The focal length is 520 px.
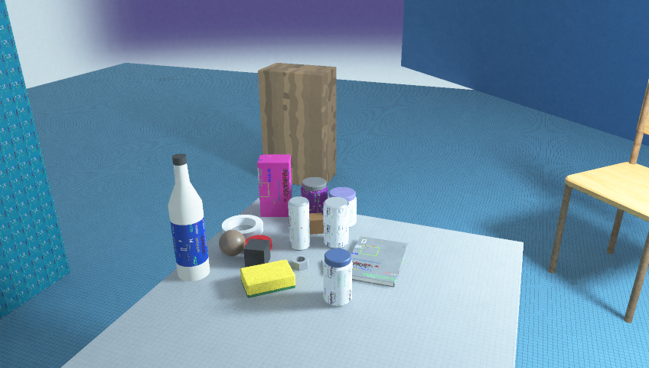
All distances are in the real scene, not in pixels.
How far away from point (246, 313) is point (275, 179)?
46.3 cm

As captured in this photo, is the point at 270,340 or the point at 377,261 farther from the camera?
the point at 377,261

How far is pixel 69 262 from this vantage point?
2439 millimetres

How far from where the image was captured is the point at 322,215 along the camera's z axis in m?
1.435

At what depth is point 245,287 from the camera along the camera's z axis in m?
1.172

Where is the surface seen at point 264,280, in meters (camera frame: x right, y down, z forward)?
(-0.134, 0.217, 1.159)

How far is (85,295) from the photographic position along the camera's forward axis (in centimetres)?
220.1

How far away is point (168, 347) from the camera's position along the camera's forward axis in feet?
3.332

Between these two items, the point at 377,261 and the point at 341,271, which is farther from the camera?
the point at 377,261

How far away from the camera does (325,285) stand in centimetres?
112.0

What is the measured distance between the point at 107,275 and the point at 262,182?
1.252 m

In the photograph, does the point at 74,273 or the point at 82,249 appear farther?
the point at 82,249

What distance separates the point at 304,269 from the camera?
49.74 inches

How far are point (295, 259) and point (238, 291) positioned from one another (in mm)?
168

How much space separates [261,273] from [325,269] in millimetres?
171

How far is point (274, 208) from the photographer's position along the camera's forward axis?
4.943ft

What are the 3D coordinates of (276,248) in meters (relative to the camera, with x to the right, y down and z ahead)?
(-0.125, 0.168, 1.358)
